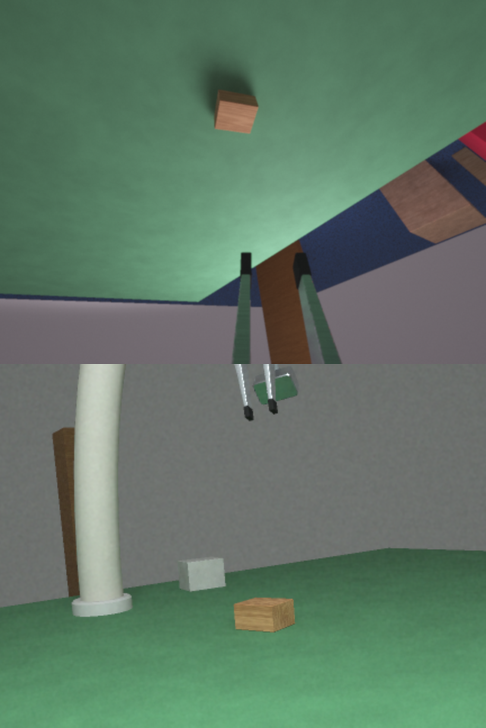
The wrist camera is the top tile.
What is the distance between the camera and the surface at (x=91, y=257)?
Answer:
About 613 millimeters from the camera.
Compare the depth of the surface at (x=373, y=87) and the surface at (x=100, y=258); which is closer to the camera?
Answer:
That's the surface at (x=373, y=87).
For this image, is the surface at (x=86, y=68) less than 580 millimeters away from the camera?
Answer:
Yes
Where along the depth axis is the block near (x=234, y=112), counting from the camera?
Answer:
I'd say 296 millimeters.
